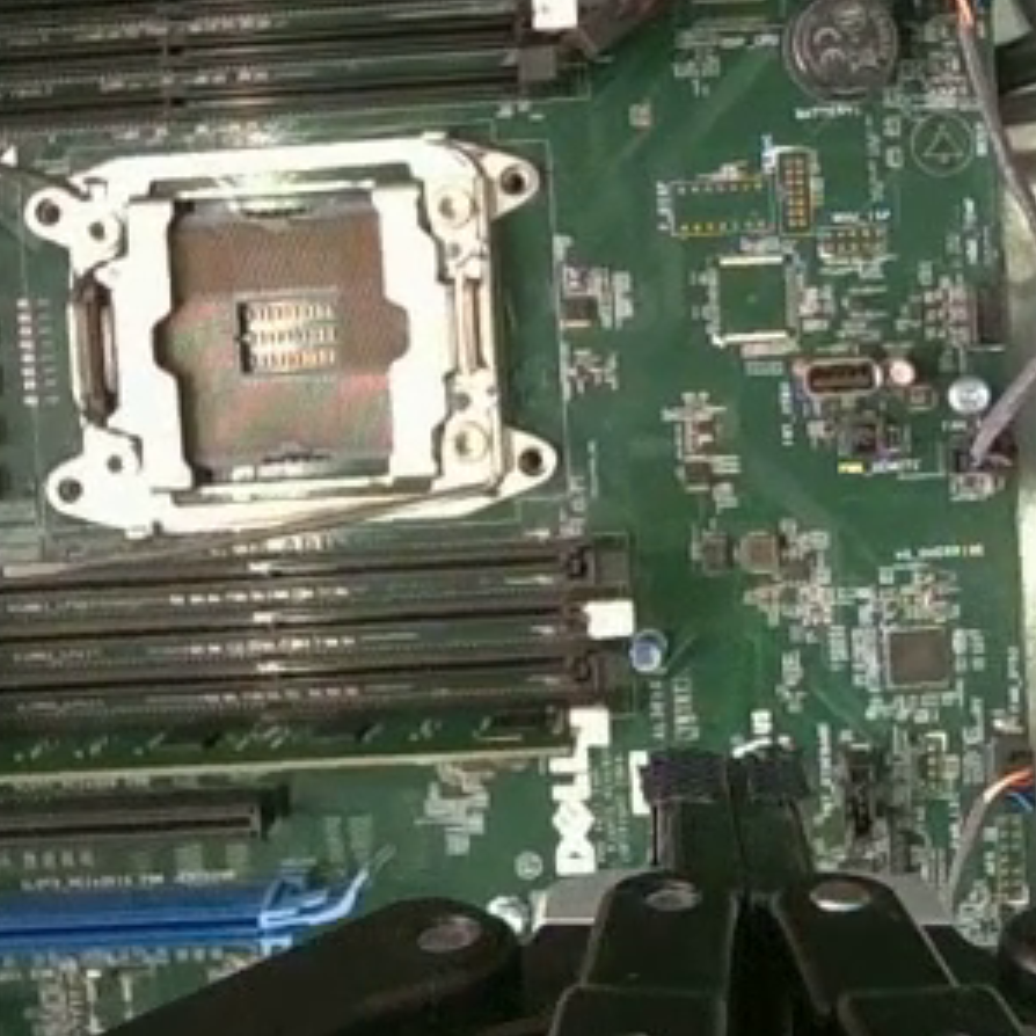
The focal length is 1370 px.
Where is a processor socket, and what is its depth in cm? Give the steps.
Location: (279, 307)
Endpoints: (74, 352), (493, 322)
Apparent span = √((493 - 74)² + (352 - 322)²) = 420 px
Physical span ≈ 8.4 cm
Distance from the camera = focal length × physical span / apparent span = 1370 × 8.4 / 420 = 27.4 cm
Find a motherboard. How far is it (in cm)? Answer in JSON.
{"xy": [203, 415], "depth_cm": 27.4}
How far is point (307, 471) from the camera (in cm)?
27.5
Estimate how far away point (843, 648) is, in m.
0.277
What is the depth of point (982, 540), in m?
0.276
